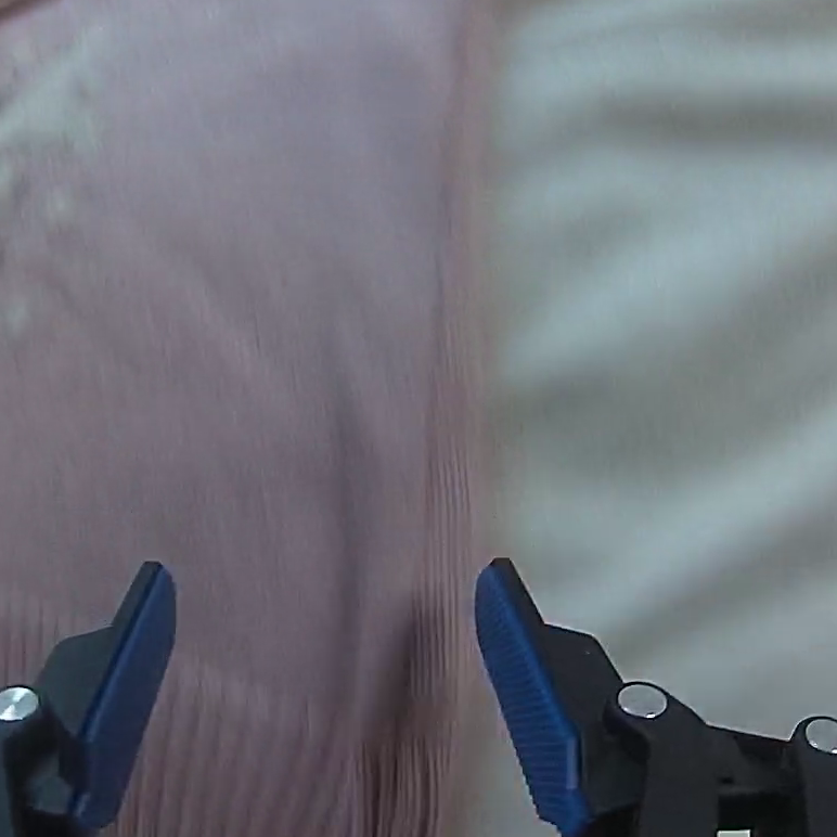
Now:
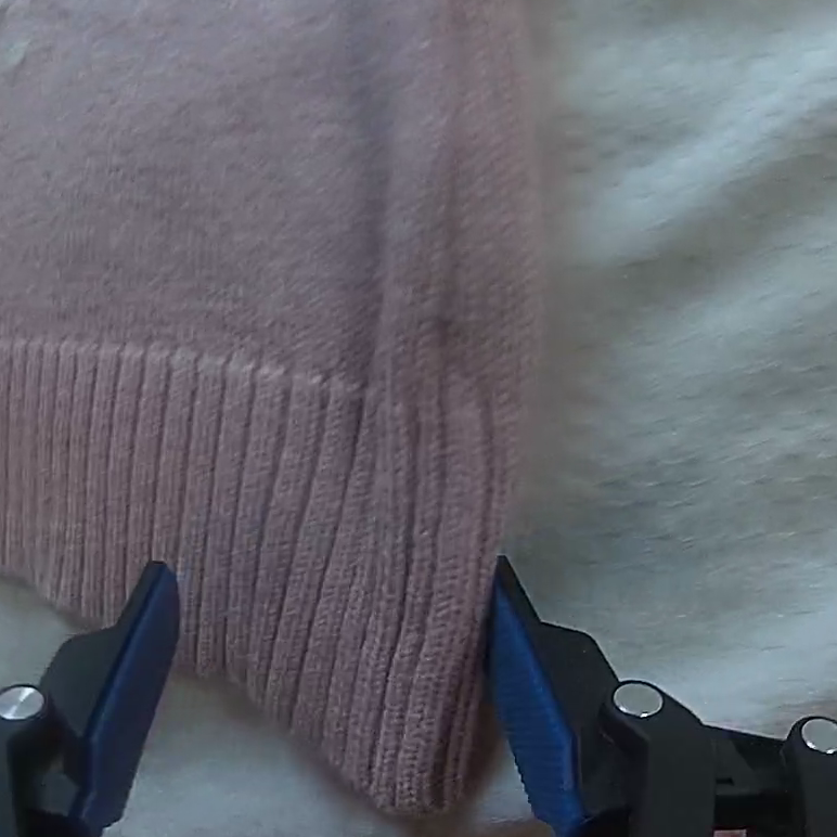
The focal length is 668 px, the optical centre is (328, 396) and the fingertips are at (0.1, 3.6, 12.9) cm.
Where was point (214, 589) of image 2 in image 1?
[210, 829]
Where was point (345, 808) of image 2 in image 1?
out of view
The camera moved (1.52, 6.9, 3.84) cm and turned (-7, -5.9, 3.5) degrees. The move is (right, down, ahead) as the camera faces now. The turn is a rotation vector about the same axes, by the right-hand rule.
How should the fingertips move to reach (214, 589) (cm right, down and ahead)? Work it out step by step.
Same point in image 1: (210, 829)
Lens distortion: too large to triangulate
Estimated depth: about 15.4 cm
Right of the camera: about -2.8 cm
Down from the camera: about 4.6 cm
Offset = (right, down, depth) - fingertips = (-2.8, 4.6, 15.4) - (0.1, 3.6, 12.9) = (-2.9, 1.0, 2.5) cm
Between the fingers? no
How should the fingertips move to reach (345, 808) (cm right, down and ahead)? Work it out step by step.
Same point in image 1: out of view, so can't triangulate
Estimated depth: about 13.9 cm
Right of the camera: about 0.4 cm
Down from the camera: about 10.0 cm
Offset = (right, down, depth) - fingertips = (0.4, 10.0, 13.9) - (0.1, 3.6, 12.9) = (0.3, 6.4, 1.0) cm
Between the fingers? no
